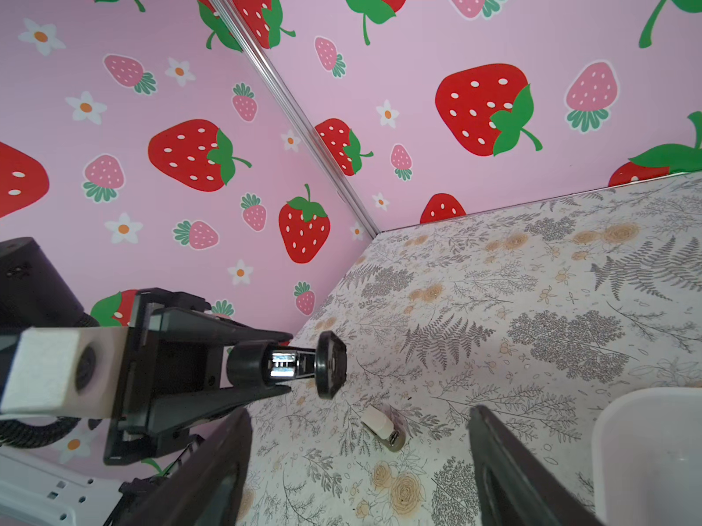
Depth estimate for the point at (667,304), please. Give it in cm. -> About 30.1 cm.
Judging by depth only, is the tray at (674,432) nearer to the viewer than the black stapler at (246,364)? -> No.
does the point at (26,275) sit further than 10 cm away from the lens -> Yes.
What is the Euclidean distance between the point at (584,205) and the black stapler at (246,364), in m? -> About 0.568 m.
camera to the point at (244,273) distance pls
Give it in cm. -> About 79.6 cm.
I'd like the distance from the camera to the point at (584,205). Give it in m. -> About 0.482 m.
